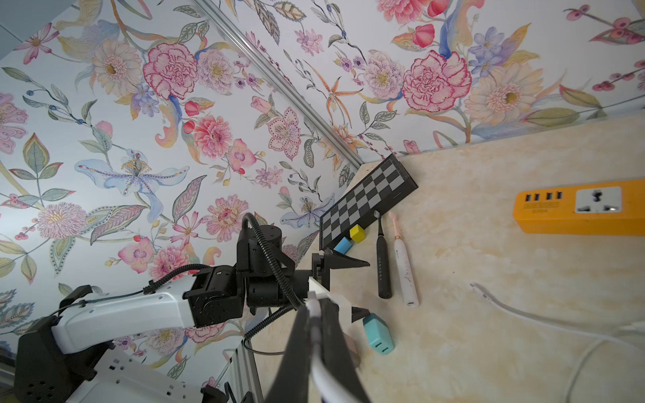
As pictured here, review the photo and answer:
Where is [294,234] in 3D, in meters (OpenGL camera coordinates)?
(-0.080, -0.145, -0.860)

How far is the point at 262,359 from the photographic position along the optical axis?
2.058ft

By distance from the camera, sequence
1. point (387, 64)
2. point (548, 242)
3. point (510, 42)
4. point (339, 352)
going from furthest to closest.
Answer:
point (387, 64)
point (510, 42)
point (548, 242)
point (339, 352)

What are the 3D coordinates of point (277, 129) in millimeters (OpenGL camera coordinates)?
(-140, 220, -837)

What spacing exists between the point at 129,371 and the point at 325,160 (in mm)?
752

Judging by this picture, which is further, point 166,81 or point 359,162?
point 359,162

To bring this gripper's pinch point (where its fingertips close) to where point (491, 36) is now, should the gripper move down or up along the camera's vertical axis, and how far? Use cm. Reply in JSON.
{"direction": "up", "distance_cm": 28.8}

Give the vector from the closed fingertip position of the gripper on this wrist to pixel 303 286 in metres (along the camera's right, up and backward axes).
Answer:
(-0.019, -0.089, -0.265)

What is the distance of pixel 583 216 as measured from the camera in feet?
0.871

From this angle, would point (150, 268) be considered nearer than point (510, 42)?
No

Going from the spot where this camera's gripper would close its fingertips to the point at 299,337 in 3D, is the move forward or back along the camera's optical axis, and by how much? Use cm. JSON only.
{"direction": "back", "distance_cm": 1.8}

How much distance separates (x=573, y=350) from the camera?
0.230 meters

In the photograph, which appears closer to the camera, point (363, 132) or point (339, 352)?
point (339, 352)

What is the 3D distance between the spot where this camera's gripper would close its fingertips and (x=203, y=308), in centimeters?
29.7

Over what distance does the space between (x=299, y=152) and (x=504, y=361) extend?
0.743m

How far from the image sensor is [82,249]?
613mm

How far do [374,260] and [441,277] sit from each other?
0.532ft

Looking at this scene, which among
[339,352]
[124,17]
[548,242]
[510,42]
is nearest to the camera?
[339,352]

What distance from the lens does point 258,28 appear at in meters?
0.695

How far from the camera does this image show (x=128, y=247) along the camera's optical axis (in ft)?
2.151

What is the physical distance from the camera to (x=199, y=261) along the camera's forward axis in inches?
28.94

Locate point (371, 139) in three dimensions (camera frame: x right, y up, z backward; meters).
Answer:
(0.190, 0.169, -0.763)

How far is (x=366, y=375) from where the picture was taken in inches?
14.85

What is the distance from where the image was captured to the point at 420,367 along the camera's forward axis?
32.3 centimetres

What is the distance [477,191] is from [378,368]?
1.130 ft

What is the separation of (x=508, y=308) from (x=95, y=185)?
0.934 meters

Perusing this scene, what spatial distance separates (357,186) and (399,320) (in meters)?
0.405
